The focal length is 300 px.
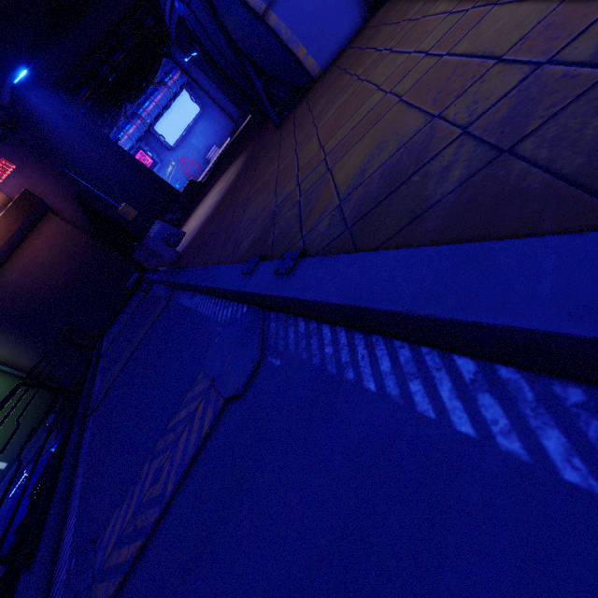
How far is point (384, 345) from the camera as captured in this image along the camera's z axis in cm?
148

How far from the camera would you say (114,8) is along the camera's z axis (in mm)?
17859

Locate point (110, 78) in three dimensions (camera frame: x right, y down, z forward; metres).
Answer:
(-12.70, -14.85, 20.17)

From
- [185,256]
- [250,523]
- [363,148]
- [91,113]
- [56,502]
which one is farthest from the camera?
[91,113]

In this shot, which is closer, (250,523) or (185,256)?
(250,523)

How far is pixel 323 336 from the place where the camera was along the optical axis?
1.87 meters

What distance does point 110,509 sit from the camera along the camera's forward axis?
283 cm

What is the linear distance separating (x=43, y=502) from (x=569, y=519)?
5.70 m

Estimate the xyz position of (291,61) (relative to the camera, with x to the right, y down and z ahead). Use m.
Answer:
(-0.17, -5.73, 7.21)

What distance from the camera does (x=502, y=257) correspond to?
43.4 inches

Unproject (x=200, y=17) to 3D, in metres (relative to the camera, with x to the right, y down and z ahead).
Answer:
(-2.32, -6.62, 7.03)

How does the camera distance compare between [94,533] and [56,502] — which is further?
[56,502]

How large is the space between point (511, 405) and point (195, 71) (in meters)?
35.6

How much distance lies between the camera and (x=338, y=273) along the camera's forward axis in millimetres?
1861

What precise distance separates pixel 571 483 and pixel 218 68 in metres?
14.0

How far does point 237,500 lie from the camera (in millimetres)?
1646

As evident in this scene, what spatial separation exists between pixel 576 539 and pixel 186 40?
1269 cm

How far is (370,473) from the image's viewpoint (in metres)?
1.18

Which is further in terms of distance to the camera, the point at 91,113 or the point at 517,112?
the point at 91,113

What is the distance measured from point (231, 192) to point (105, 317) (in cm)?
1103

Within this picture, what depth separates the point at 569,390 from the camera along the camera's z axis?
878 millimetres

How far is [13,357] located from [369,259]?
17.6 meters

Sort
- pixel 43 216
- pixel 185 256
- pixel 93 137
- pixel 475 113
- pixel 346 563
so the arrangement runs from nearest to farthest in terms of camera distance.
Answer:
1. pixel 346 563
2. pixel 475 113
3. pixel 185 256
4. pixel 43 216
5. pixel 93 137
